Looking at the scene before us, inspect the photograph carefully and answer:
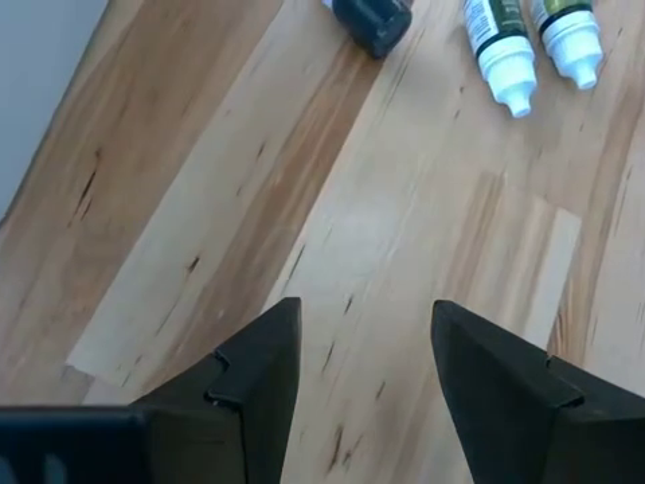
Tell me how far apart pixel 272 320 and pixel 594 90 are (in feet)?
0.532

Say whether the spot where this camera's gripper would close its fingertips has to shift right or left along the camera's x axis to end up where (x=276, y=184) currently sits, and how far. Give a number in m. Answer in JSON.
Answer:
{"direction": "left", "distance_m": 0.029}

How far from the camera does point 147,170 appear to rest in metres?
0.144

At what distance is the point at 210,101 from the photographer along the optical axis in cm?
15.3

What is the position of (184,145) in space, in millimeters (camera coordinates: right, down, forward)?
(-46, -32, 148)

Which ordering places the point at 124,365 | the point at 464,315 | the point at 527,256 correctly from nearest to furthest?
the point at 464,315 → the point at 124,365 → the point at 527,256

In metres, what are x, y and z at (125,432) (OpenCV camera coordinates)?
(-0.016, 0.015, 0.035)

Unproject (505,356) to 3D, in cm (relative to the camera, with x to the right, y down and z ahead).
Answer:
(3.2, 2.0, 7.4)

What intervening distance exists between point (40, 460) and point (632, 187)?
0.623 feet

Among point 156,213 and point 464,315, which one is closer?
point 464,315

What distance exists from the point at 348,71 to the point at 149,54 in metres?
0.071

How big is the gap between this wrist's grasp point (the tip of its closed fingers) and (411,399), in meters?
0.039

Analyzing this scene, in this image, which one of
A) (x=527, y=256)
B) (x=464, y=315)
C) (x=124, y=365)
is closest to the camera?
(x=464, y=315)

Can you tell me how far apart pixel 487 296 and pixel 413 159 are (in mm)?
54

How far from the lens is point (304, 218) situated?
0.474ft

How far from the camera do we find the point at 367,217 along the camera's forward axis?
0.146 meters

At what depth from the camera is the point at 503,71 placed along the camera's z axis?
15.2 centimetres

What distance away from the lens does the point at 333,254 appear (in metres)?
0.142

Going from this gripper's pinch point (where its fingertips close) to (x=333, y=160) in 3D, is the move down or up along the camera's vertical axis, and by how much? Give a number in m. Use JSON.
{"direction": "up", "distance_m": 0.048}

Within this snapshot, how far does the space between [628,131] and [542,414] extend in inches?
6.00

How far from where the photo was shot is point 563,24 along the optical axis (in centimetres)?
15.8

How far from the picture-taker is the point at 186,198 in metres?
0.143

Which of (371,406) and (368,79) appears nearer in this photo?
(371,406)

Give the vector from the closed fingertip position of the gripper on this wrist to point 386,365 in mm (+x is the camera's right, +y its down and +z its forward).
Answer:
(6, 18, 25)

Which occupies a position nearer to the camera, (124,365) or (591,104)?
(124,365)

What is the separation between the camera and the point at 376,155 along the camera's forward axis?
0.153 metres

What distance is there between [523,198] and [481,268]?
0.104 feet
